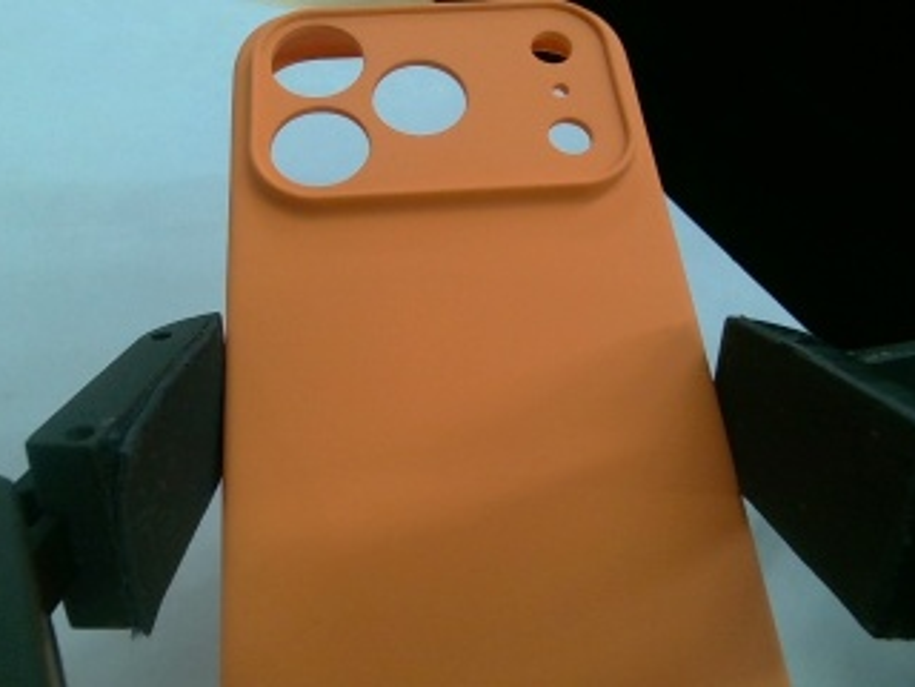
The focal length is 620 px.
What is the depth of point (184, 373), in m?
0.078
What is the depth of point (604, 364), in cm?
8.8
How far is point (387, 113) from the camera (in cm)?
33.4
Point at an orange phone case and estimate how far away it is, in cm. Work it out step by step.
Pixel: (487, 536)
Opposite edges: (230, 344), (699, 344)
Apparent size = 699 - 230 = 469 px
Real size: about 6.8 cm
Distance = focal length * real size / apparent size = 620 * 6.8 / 469 = 9.0 cm
